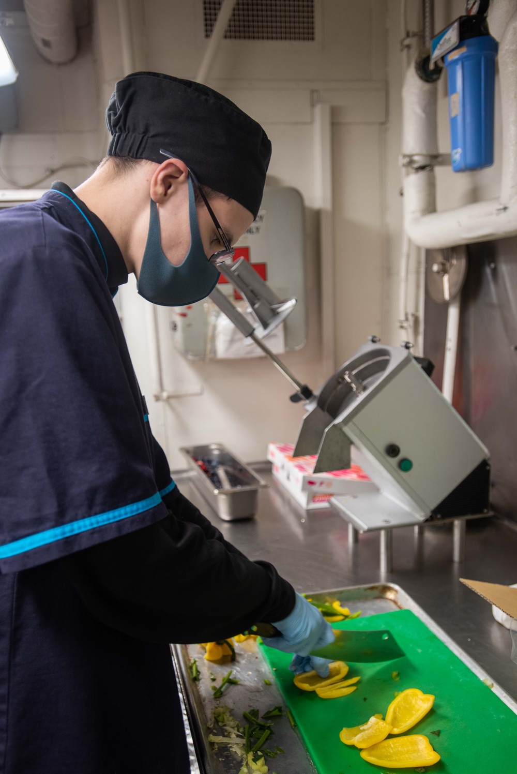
(1) Find the distance between the blue water filter housing and the camera. Give it in feet.
Solution: 5.3 ft
(2) What's the length of the vector from the black cap at (189, 133) to the teal face mask at (181, 276), in feet?
Solution: 0.6 ft
(3) What's the 3D distance the commercial food slicer at (378, 433) to the blue water filter housing at (471, 101), in feet?
Solution: 2.3 ft
(4) Find the depth of the teal face mask. Give it in feet.
Solution: 3.5 ft
